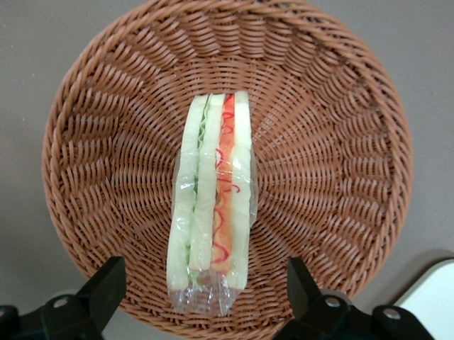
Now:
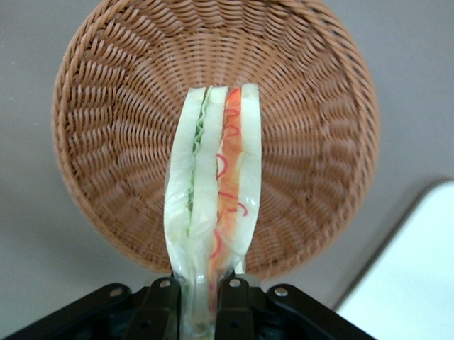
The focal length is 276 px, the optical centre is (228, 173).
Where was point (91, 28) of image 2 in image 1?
[121, 31]
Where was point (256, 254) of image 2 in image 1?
[249, 308]
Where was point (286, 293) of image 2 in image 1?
on the gripper
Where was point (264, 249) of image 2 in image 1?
[259, 306]
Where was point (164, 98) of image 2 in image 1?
[180, 119]
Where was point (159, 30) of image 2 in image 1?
[192, 48]
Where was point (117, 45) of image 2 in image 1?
[143, 54]
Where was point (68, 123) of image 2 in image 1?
[66, 128]
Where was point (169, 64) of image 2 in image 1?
[193, 85]
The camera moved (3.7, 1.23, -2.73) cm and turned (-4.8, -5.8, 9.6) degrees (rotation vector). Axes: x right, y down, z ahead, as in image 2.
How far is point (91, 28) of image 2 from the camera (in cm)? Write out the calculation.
Match in image 1: (121, 31)
Lens distortion: small
With the camera's turn undone = (121, 31) rotated by (4.8, 5.8, -9.6) degrees = (124, 25)
Disparity in x = 124 - 91 = 33 px
Pixels from centre = 124 - 228 = -104 px
Depth = (focal length · move right - pixels from centre · move ahead) / disparity = (276 · 3.7 - (-104) · (-2.73)) / 33 = (1021.2 - 283.92) / 33 = 737.28 / 33 = 22.3 cm
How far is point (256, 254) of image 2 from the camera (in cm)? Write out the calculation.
Match in image 1: (249, 308)
Lens distortion: small
With the camera's turn undone = (249, 308) rotated by (4.8, 5.8, -9.6) degrees = (296, 275)
Disparity in x = 296 - 256 = 40 px
Pixels from centre = 296 - 228 = 68 px
Depth = (focal length · move right - pixels from centre · move ahead) / disparity = (276 · 3.7 - 68 · (-2.73)) / 40 = (1021.2 - (-185.64)) / 40 = 1206.84 / 40 = 30.2 cm
